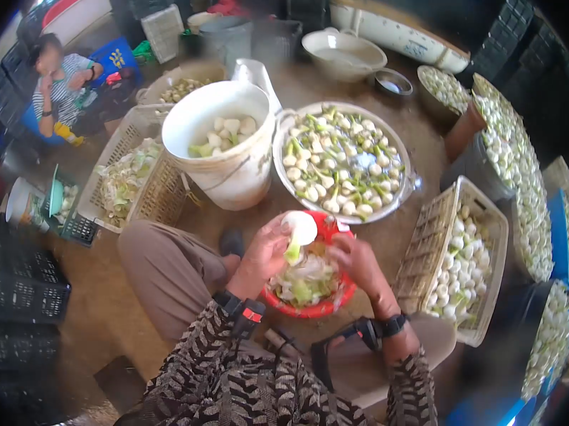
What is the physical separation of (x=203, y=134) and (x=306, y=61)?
75.2cm

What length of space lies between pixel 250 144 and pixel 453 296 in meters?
0.770

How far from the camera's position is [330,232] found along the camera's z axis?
602 millimetres

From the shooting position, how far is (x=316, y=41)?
43.43 inches

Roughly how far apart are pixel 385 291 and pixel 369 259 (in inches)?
2.58

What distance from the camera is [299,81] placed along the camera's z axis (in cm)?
108.4

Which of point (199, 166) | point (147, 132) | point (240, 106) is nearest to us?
point (199, 166)

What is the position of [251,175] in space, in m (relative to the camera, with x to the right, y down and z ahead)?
(-0.097, -0.112, 0.632)

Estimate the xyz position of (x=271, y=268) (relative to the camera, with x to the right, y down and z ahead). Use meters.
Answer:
(-0.023, 0.099, 0.375)

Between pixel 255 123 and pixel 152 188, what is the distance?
0.420m

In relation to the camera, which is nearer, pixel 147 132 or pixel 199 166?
pixel 199 166

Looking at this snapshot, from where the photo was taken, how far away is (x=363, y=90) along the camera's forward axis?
111.2 centimetres

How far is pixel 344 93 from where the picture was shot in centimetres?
109.7

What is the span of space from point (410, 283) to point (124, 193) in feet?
3.391

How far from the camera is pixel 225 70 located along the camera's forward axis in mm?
922

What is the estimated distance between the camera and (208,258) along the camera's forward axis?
54.6cm

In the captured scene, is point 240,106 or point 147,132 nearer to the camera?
point 240,106

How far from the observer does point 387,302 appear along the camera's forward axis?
324 millimetres

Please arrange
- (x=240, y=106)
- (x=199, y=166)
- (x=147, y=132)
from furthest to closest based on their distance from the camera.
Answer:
(x=147, y=132) → (x=240, y=106) → (x=199, y=166)

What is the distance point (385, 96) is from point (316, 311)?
1.331 metres

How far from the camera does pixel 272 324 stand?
2.456 feet

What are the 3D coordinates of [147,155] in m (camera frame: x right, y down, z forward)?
(-0.513, -0.223, 0.679)
